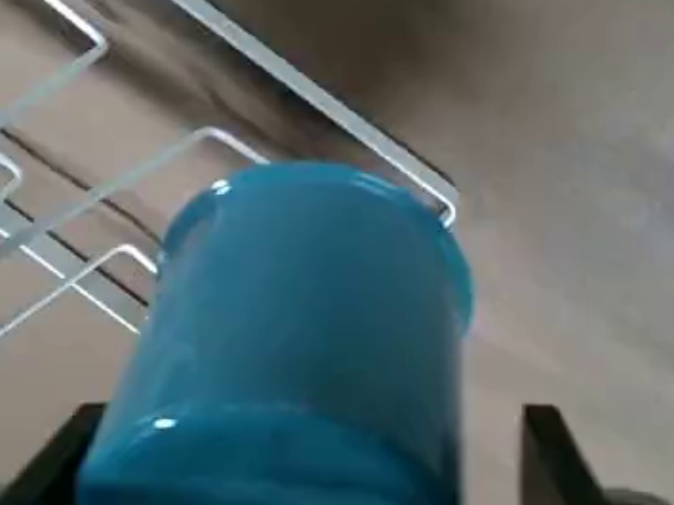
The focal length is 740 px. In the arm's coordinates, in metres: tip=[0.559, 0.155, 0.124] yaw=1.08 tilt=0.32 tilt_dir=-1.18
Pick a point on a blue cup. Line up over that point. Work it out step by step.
Blue cup: at (297, 401)
Spot straight below the gripper: (325, 421)
Offset right in the image ≈ 0.007 m, after correcting for the viewing angle (in raw pixels, the point is left of the landing spot)
Offset up in the image ≈ 0.037 m
Image right, in the arm's axes = (cos(yaw), sin(yaw)) = (cos(1.08), sin(1.08)) = (0.471, 0.882)
Image up, in the arm's axes = (-sin(yaw), cos(yaw)) = (-0.882, 0.471)
Move = offset right × image right + offset up × image up = 0.007 × (0.471, 0.882) + 0.037 × (-0.882, 0.471) = (-0.029, 0.024) m
Target = tip + move = (0.559, 0.155) + (-0.029, 0.024) = (0.530, 0.179) m
Distance to move = √((-0.029)² + 0.024²) = 0.038 m
Already lined up (within 0.02 m)? 0.038 ≥ 0.02, so no
